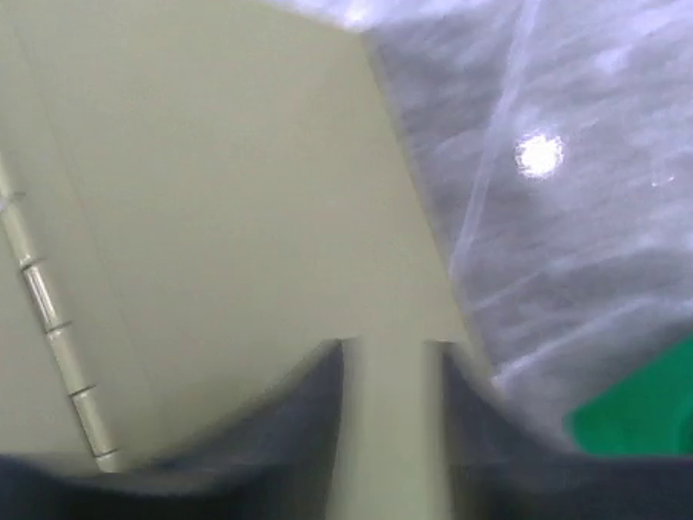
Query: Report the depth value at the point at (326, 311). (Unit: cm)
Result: 17.5cm
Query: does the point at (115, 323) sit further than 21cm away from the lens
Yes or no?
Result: no
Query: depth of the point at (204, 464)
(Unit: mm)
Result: 76mm
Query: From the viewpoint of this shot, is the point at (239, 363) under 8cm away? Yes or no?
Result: no
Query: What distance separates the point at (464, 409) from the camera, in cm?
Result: 9.6cm
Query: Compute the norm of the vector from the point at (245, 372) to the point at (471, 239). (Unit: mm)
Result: 137mm
